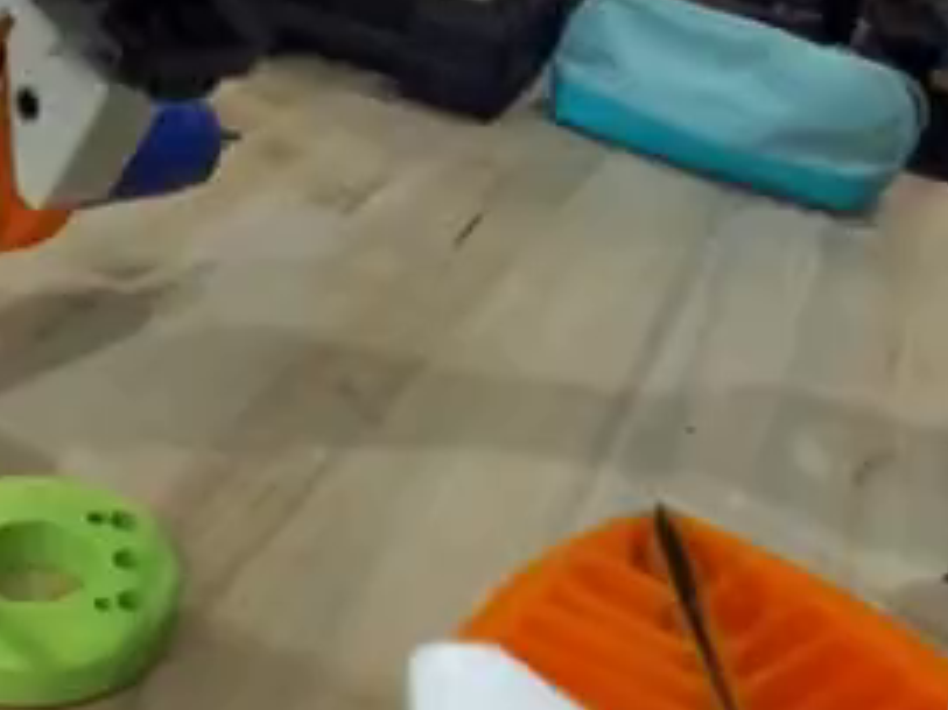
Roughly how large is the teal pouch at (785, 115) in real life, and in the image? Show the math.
Physical size: about 23.2 cm
Endpoints: (560, 40), (908, 157)
Size in the image = sqrt((908 - 560)^2 + (157 - 40)^2) = 367 px
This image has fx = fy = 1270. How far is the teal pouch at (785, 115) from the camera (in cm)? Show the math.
Depth = focal length * physical size / size in the image = 1270 * 23.2 / 367 = 80.3 cm
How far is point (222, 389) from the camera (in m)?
0.52
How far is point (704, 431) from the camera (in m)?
0.56
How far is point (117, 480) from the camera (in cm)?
45.4
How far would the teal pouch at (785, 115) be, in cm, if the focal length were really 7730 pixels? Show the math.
Depth = focal length * physical size / size in the image = 7730 * 23.2 / 367 = 488.7 cm
